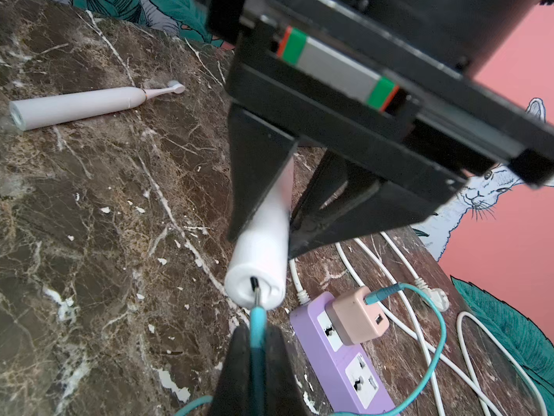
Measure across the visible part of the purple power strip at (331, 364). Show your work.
Real size ≈ 5.6 cm
Opposite edges: (315, 373), (362, 348)
Apparent size = √((362 − 315)² + (373 − 348)²) = 53 px
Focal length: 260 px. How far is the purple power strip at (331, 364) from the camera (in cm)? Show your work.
Depth = focal length × real size ÷ apparent size = 260 × 5.6 ÷ 53 = 27.5 cm
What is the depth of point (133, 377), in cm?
19.1
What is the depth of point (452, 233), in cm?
56.6
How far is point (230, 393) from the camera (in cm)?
6.4
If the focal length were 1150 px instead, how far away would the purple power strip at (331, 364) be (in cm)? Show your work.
Depth = focal length × real size ÷ apparent size = 1150 × 5.6 ÷ 53 = 121.5 cm
